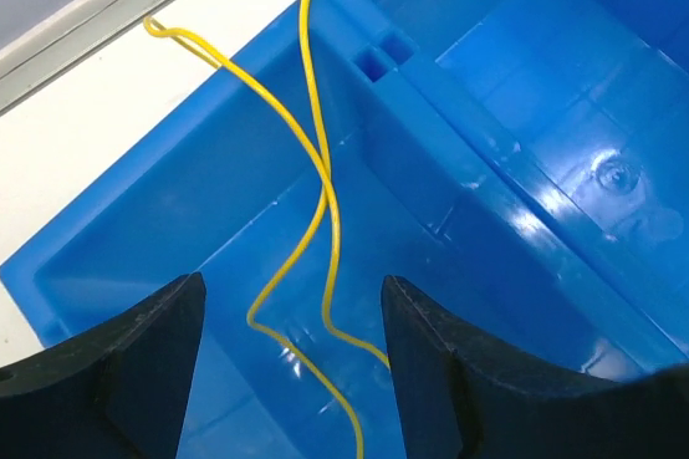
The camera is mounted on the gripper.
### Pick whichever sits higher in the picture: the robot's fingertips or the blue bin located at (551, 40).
the blue bin located at (551, 40)

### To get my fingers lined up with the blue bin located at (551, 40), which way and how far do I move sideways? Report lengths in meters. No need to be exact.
right by 0.14 m

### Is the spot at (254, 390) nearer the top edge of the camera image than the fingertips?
no

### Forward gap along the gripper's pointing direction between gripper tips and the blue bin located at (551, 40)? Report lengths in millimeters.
approx. 162 mm

